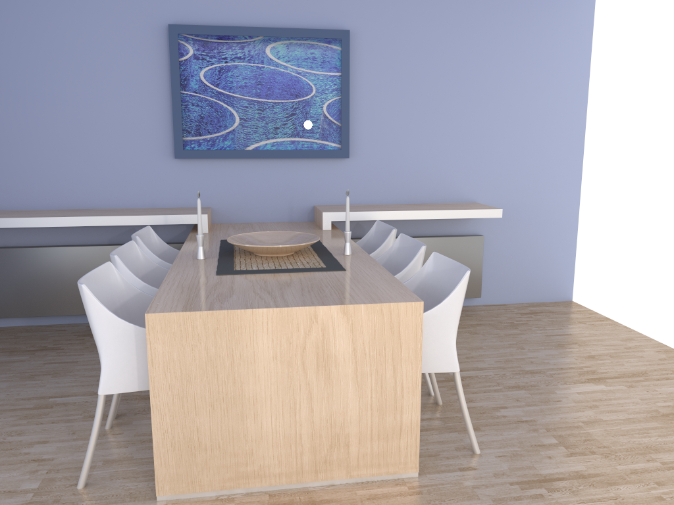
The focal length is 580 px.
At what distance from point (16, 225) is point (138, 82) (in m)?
1.26

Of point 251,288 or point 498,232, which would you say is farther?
point 498,232

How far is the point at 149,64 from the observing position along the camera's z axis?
4.04 meters

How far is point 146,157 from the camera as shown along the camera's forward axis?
4150 mm

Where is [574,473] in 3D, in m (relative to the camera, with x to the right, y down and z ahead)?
(0.95, 0.89, 2.34)

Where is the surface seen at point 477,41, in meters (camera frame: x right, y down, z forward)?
(1.05, -1.58, 4.38)

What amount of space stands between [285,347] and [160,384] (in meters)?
0.46

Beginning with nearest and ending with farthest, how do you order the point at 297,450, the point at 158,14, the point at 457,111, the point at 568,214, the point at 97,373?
the point at 297,450 → the point at 97,373 → the point at 158,14 → the point at 457,111 → the point at 568,214

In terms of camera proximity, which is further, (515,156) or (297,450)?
(515,156)

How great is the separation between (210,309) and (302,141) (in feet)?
7.87

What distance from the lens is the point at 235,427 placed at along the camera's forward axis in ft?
7.05

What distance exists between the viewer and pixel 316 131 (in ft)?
13.9

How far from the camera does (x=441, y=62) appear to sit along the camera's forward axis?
4.37 meters

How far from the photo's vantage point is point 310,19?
4.16 meters

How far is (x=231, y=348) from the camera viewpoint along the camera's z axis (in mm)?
2092

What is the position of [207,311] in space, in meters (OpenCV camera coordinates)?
(-0.46, 0.21, 2.05)

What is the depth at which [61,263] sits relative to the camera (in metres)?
4.11

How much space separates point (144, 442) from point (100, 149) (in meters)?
2.32

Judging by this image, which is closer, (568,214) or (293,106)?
(293,106)

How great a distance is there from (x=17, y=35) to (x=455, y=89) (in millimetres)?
3080

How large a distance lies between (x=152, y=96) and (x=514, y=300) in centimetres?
322

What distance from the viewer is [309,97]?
419 cm

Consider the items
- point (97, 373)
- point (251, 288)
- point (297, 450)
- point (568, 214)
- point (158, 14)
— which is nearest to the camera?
point (297, 450)
